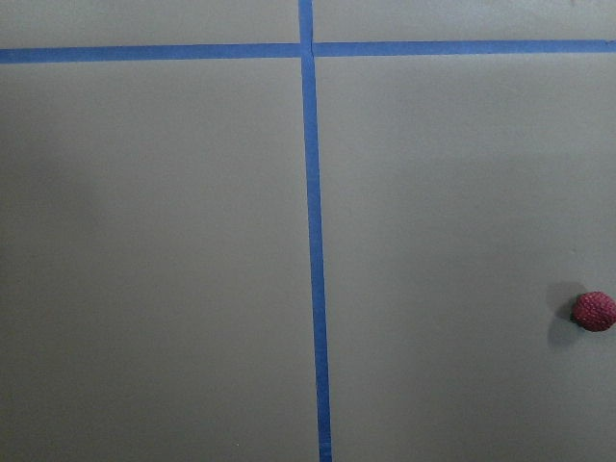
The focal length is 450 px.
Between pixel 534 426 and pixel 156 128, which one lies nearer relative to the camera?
pixel 156 128

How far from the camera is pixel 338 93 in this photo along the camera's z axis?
328 millimetres

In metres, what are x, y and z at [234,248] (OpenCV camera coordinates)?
(-0.055, 0.011, 0.331)

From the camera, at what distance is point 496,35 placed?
33.5cm

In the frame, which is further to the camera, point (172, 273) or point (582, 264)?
point (582, 264)

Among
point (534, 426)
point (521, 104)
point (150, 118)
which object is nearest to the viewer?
point (150, 118)

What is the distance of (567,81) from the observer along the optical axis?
343 mm

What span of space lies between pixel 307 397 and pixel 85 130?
25.5 cm

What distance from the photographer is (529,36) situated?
0.337 m

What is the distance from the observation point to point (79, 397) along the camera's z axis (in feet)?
1.082

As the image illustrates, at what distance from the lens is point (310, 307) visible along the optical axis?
0.339m

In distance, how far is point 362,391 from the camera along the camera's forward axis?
34.9 cm

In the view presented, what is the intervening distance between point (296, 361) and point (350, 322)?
0.051m

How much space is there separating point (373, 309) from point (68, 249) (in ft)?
0.748

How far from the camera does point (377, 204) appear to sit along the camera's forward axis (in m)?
0.338

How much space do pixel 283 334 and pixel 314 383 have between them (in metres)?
0.046

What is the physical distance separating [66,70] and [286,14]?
158 millimetres

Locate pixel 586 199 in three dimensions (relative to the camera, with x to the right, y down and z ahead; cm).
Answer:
(21.9, -2.7, 35.2)

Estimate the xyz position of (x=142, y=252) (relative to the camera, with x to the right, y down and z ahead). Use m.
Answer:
(-0.120, 0.014, 0.325)

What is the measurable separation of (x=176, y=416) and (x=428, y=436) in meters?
0.198

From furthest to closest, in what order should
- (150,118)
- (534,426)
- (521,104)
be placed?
(534,426) > (521,104) > (150,118)

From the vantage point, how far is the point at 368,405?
0.350 meters

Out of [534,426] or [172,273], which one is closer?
[172,273]
